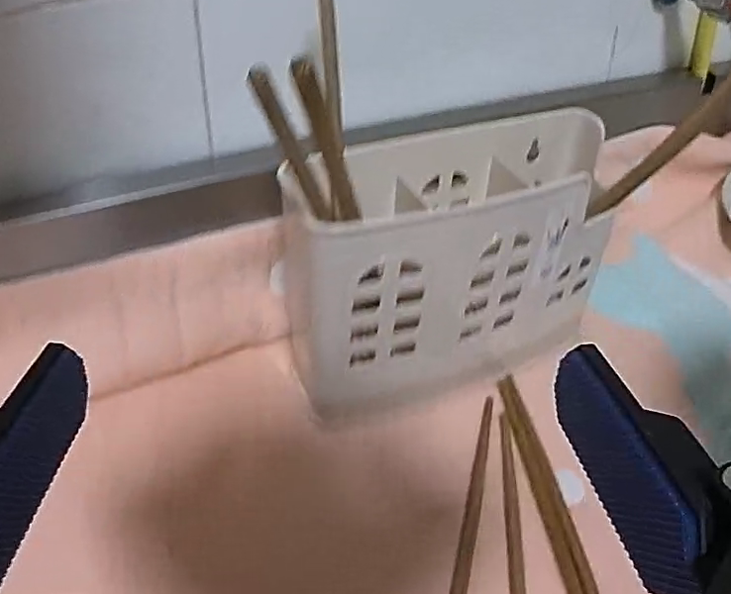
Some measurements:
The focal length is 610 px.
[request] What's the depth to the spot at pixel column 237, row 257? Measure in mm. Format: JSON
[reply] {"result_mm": 354}
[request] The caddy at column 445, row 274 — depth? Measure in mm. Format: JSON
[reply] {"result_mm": 293}
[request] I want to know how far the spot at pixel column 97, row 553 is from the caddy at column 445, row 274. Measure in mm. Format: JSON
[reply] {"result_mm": 226}
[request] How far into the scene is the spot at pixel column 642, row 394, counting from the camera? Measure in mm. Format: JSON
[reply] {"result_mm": 364}
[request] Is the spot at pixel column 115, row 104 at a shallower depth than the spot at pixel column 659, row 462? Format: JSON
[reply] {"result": false}
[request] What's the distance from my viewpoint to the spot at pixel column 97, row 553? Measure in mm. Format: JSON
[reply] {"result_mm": 272}
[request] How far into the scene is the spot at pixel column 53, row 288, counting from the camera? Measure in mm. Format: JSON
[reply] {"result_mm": 315}
